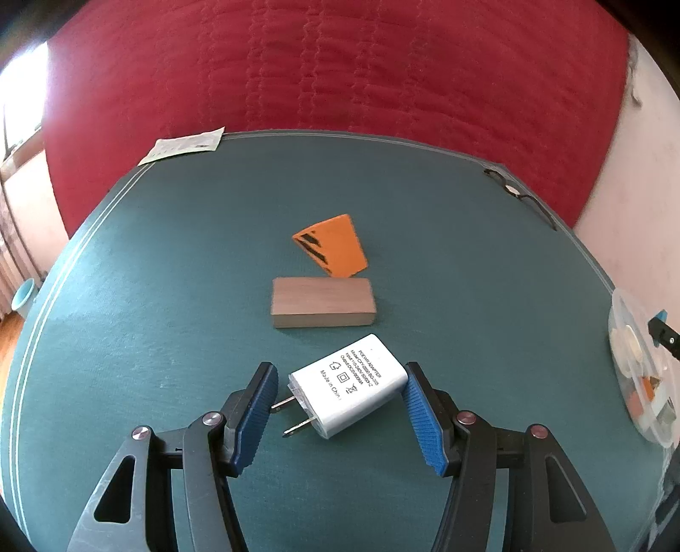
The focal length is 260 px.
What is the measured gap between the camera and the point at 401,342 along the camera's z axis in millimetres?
153

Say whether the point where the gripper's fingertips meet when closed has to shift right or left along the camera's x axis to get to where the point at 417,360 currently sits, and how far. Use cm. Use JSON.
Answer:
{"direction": "right", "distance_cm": 4.4}

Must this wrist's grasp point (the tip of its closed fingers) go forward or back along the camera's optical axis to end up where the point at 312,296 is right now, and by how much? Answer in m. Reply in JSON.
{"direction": "forward", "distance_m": 0.019}

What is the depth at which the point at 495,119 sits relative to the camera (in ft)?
1.365

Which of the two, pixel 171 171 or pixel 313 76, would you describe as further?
pixel 313 76

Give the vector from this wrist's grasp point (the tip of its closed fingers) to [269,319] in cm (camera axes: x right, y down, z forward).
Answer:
(-4.2, -2.2, 2.1)

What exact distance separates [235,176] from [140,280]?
17.2cm

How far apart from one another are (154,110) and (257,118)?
0.751 ft

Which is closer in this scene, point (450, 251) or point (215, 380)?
point (215, 380)

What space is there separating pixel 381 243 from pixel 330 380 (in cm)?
14.0

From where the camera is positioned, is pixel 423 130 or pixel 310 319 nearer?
pixel 310 319

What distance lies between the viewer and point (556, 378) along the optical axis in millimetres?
143

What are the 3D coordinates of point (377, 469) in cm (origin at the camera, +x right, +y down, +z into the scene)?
(1.7, 8.1, 10.4)

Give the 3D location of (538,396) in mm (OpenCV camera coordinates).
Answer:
(136, 68, 134)

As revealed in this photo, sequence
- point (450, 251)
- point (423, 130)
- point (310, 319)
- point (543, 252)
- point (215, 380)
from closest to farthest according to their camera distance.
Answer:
1. point (215, 380)
2. point (310, 319)
3. point (450, 251)
4. point (543, 252)
5. point (423, 130)

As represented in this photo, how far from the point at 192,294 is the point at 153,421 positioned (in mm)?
87

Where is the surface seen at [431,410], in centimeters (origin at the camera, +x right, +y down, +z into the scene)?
(3.0, 3.8, 7.9)

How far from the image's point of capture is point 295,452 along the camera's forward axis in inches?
4.16

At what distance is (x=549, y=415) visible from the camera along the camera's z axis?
124mm

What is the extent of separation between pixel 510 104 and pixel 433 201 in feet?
1.456

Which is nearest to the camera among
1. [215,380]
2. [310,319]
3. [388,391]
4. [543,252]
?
[388,391]

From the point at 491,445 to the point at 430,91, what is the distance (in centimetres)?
57.9

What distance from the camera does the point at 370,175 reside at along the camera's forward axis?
303 millimetres

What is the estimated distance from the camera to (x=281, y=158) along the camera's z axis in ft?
1.020

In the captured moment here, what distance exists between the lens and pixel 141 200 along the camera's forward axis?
0.227 m

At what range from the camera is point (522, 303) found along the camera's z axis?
0.624 feet

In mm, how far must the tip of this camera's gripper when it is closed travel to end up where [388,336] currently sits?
39
